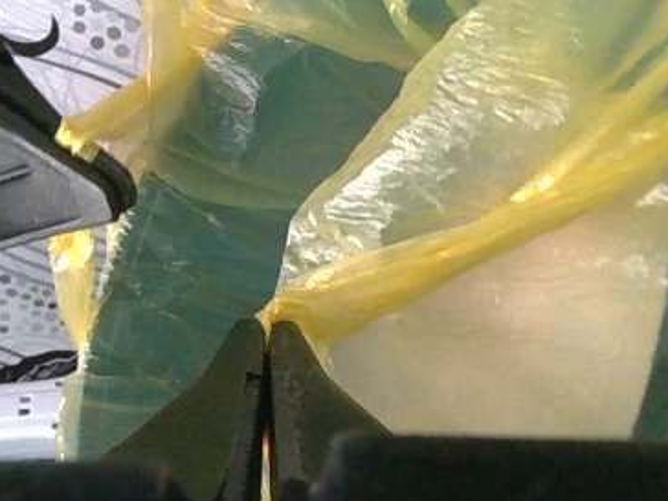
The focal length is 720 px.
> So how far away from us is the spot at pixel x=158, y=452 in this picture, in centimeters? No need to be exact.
Relative to the camera, the spot at pixel x=158, y=452 sits at a depth of 8 cm.
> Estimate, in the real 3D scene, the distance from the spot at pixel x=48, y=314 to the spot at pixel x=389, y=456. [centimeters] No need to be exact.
The distance from the spot at pixel x=48, y=314 to the spot at pixel x=389, y=456 is 89 cm.
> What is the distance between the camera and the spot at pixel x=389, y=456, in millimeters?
The spot at pixel x=389, y=456 is at a depth of 36 mm.
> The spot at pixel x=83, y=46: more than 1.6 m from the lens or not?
nope
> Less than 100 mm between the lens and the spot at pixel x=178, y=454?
yep
